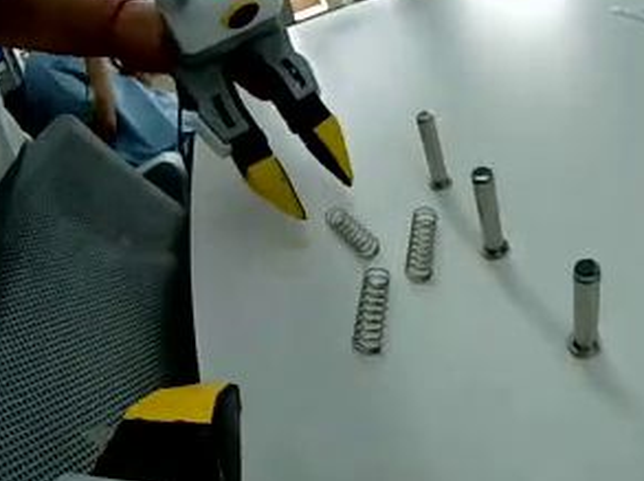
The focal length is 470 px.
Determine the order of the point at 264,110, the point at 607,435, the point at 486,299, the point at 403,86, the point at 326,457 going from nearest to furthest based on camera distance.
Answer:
the point at 607,435 → the point at 326,457 → the point at 486,299 → the point at 403,86 → the point at 264,110

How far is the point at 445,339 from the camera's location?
0.233 meters

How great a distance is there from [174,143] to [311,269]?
2.471 ft

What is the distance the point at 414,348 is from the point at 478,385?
4.1cm

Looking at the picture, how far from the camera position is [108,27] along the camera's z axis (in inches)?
11.99

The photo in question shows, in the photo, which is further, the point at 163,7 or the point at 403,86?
the point at 403,86

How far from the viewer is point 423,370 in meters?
0.225

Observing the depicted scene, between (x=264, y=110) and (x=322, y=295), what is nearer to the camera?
(x=322, y=295)

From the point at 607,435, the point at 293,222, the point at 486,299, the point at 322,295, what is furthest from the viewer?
the point at 293,222

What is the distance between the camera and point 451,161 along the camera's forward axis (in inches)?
13.48

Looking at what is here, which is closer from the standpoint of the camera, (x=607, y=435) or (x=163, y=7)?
(x=607, y=435)

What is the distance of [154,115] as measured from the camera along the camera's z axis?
3.044 ft

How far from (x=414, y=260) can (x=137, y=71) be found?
0.244 metres

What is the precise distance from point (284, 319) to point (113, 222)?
0.549ft

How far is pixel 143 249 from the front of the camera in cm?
36.0

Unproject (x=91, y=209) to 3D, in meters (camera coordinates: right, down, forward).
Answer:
(-0.185, -0.017, 0.336)

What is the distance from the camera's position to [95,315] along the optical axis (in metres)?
0.281

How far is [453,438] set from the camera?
0.193 metres

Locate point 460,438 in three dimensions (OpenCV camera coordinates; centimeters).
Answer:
(5.6, 9.1, 19.2)

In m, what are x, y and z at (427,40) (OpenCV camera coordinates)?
(0.127, -0.258, 0.553)

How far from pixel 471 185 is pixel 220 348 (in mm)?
202

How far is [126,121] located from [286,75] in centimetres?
71.4

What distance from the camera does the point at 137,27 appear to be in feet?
0.972
